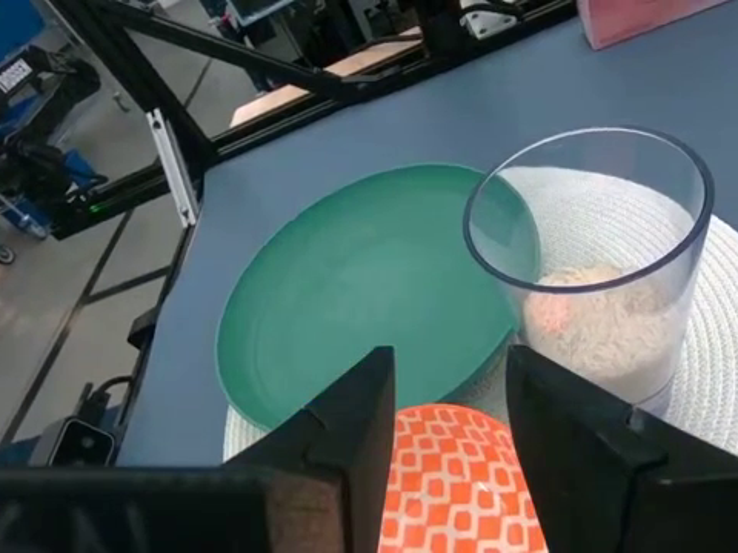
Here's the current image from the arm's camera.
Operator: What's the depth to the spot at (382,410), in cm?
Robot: around 8 cm
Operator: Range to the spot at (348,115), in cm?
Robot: around 63 cm
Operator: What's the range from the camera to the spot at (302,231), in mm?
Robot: around 449 mm
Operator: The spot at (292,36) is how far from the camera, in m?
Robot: around 2.61 m
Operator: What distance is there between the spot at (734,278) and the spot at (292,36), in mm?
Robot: around 2718 mm
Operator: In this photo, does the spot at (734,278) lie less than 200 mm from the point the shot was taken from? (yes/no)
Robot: no
